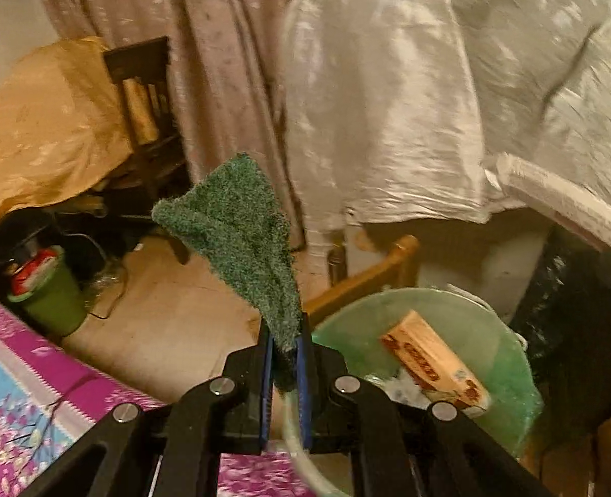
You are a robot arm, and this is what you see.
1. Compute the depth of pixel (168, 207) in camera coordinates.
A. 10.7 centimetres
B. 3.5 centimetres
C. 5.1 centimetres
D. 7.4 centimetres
A. 10.7 centimetres
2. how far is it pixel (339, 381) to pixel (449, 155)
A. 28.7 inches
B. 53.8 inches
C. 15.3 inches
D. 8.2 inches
C. 15.3 inches
